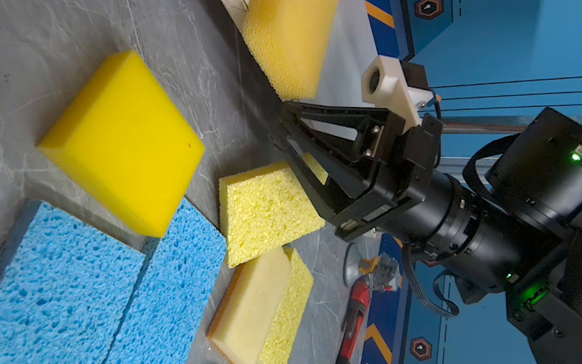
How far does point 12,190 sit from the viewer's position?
17.1cm

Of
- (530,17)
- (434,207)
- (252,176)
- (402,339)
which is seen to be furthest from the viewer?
(402,339)

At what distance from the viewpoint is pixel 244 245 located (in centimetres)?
32.8

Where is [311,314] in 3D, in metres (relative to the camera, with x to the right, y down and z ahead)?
(0.025, 0.178, 0.535)

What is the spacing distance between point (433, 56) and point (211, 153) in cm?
55.0

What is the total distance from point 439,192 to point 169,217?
0.185m

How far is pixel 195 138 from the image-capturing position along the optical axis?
9.94 inches

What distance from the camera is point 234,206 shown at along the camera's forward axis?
304 millimetres

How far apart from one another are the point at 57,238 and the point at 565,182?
11.79 inches

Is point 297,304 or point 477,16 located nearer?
point 297,304

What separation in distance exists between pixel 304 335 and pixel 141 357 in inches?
12.59

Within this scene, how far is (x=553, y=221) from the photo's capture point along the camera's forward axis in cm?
25.7

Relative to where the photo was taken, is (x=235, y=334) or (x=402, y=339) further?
(x=402, y=339)

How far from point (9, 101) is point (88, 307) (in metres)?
0.109

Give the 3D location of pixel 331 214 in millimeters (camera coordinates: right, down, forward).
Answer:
(29, 24, 289)

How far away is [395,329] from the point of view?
87.2 centimetres

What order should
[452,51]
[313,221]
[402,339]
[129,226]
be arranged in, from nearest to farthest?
[129,226] < [313,221] < [452,51] < [402,339]

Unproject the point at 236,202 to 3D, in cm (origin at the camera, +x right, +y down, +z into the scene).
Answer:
(-4.8, 1.6, 30.4)

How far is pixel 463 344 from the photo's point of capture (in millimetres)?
818

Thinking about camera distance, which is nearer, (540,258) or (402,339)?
(540,258)

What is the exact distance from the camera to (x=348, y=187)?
0.840ft

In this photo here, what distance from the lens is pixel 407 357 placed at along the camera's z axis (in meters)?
0.839

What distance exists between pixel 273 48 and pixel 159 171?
0.108 metres
